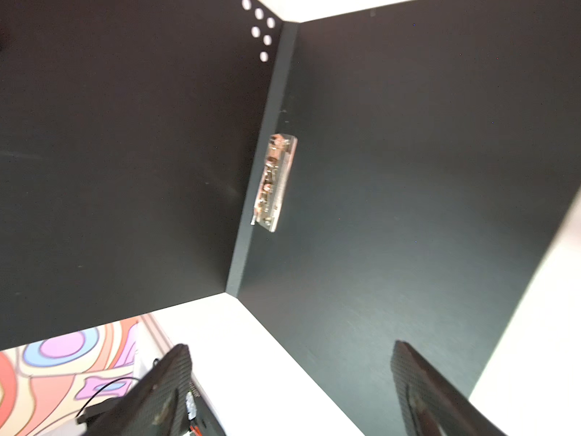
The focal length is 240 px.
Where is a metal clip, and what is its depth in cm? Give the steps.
Location: (283, 142)
Edge pixels: (263, 226), (284, 134)
Apparent size = sqrt((284 - 263)**2 + (226 - 134)**2) = 94 px
True size ~ 10.1 cm
Distance = focal length * true size / apparent size = 240 * 10.1 / 94 = 25.8 cm
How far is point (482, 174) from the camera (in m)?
0.151
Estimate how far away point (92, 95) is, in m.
0.178
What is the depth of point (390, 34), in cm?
18.9
